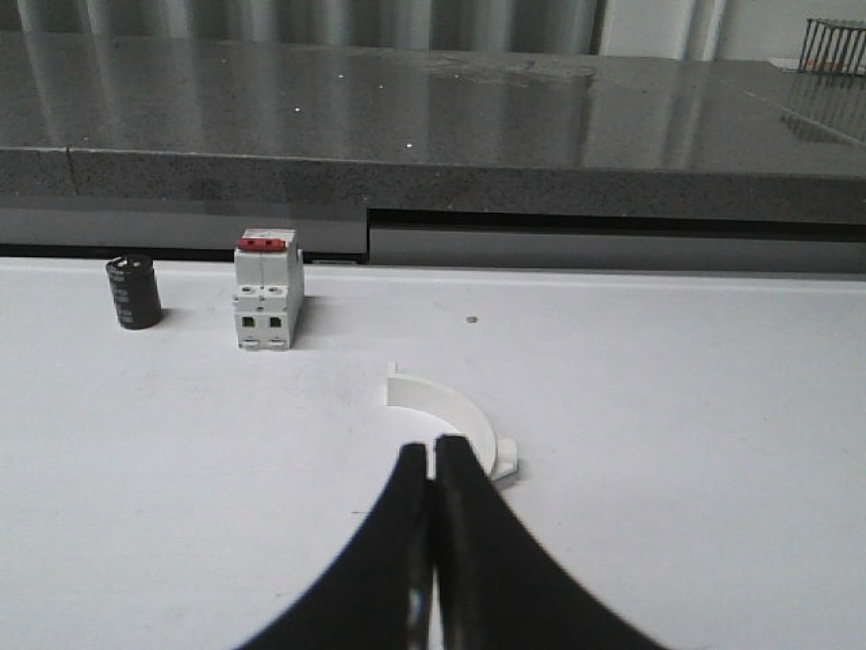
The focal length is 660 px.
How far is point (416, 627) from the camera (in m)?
0.064
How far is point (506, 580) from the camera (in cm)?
7.2
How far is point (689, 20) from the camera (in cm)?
105.7
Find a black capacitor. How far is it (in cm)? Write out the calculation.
Pixel: (137, 305)
Endpoints: (127, 255), (141, 328)
Size in pixels = √((141 - 127)² + (328 - 255)²) = 74 px
Real size ≈ 5.2 cm
Depth = focal length × real size / size in pixels = 660 × 5.2 / 74 = 46.4 cm
